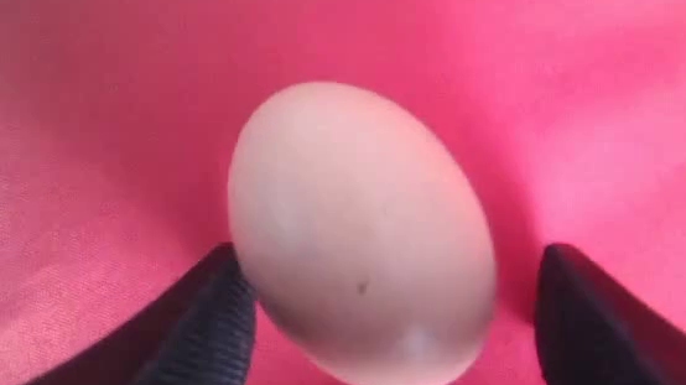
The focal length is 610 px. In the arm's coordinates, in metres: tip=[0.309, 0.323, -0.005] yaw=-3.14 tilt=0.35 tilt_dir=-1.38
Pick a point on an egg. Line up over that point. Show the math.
Egg: at (359, 223)
Going straight down, the gripper lands at: (402, 288)
Error right in the picture ≈ -0.007 m
Error up in the picture ≈ 0.017 m
Picture right, in the arm's axes = (cos(yaw), sin(yaw)) = (cos(-3.14), sin(-3.14)) = (-1.000, -0.002)
Picture up, in the arm's axes = (-sin(yaw), cos(yaw)) = (0.002, -1.000)
Move = error right * picture right + error up * picture up = -0.007 * (-1.000, -0.002) + 0.017 * (0.002, -1.000) = (0.007, -0.017) m
Goal = tip + move = (0.309, 0.323) + (0.007, -0.017) = (0.316, 0.306) m
Distance to move = sqrt(0.007^2 + (-0.017)^2) = 0.018 m
Lined up already (within 0.02 m)? 0.018 < 0.02, so yes
